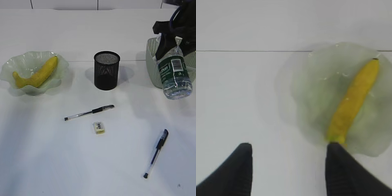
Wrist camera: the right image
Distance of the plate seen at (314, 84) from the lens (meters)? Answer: 0.485
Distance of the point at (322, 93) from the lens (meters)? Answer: 0.490
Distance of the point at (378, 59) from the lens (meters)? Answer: 0.480
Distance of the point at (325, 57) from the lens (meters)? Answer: 0.481
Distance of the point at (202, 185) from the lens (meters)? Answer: 0.080
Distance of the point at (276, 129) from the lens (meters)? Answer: 0.458
